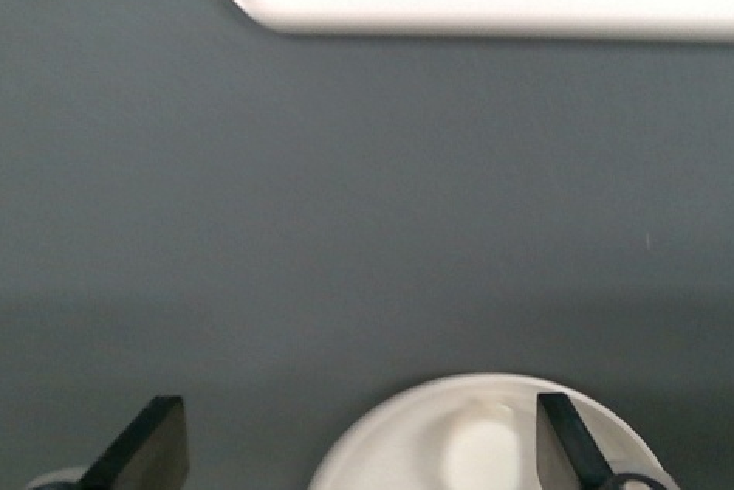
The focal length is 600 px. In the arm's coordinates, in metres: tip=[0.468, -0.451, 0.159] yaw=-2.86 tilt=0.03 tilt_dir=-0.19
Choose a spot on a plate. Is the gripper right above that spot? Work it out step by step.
Plate: at (412, 487)
Going straight down, the gripper lands at: (389, 300)
Gap right in the picture: about 0.010 m
Gap up in the picture: about -0.102 m
Picture right, in the arm's axes = (cos(yaw), sin(yaw)) = (cos(-2.86), sin(-2.86)) = (-0.961, -0.278)
Picture up, in the arm's axes = (-sin(yaw), cos(yaw)) = (0.278, -0.961)
Move = gap right * picture right + gap up * picture up = 0.010 * (-0.961, -0.278) + (-0.102) * (0.278, -0.961) = (-0.038, 0.095) m
Goal = tip + move = (0.468, -0.451) + (-0.038, 0.095) = (0.430, -0.356) m
Distance to move = sqrt((-0.038)^2 + 0.095^2) = 0.102 m
Lined up (within 0.02 m)? 0.102 >= 0.02, so no
